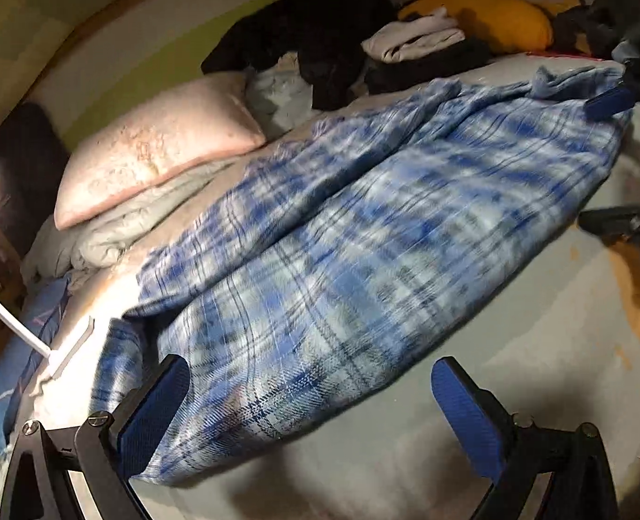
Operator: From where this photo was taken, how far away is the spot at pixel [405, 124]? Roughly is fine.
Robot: 0.27 metres.
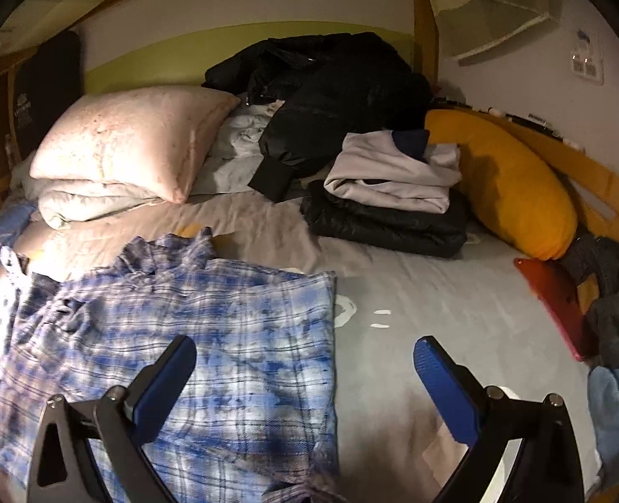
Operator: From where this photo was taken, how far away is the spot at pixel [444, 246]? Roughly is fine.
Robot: 0.36 metres.
